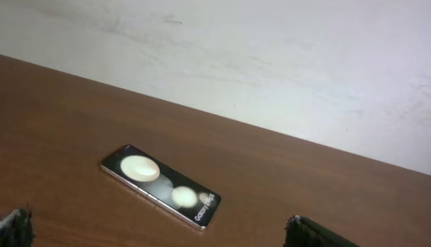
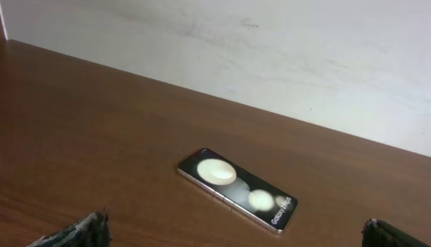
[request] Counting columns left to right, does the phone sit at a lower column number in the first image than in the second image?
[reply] yes
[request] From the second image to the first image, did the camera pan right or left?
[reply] right
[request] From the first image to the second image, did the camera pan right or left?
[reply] left
